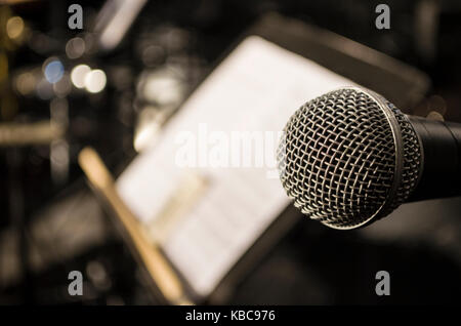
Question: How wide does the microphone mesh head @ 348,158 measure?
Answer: 2.0 inches

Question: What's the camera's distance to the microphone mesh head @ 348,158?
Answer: 9.6 inches

